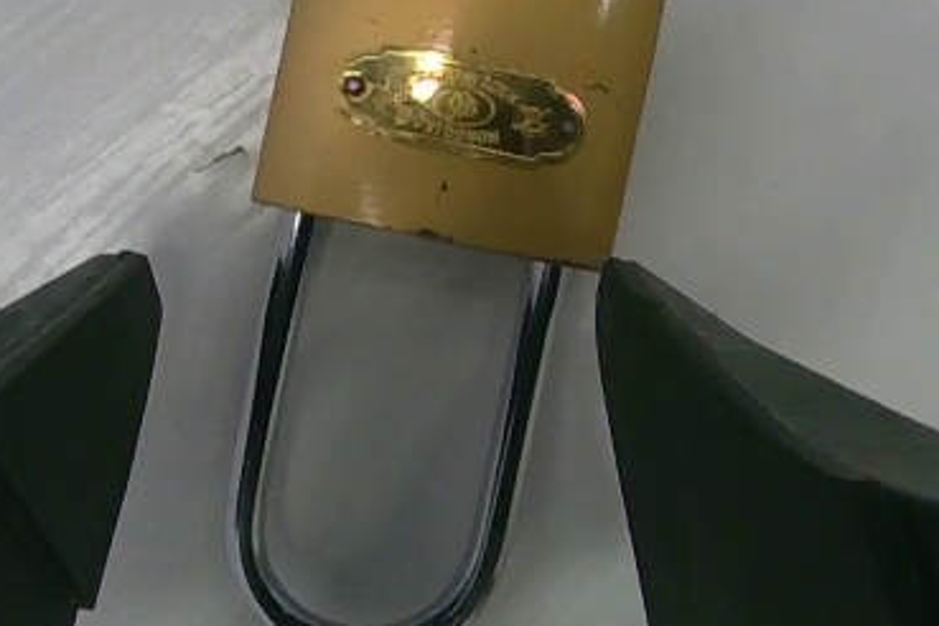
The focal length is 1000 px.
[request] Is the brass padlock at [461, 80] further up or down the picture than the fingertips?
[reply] In the picture, the brass padlock at [461, 80] appears further up.
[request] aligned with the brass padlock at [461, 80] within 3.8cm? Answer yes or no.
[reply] yes
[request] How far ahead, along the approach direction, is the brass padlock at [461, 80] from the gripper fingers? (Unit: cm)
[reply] About 2.3cm, forward only.
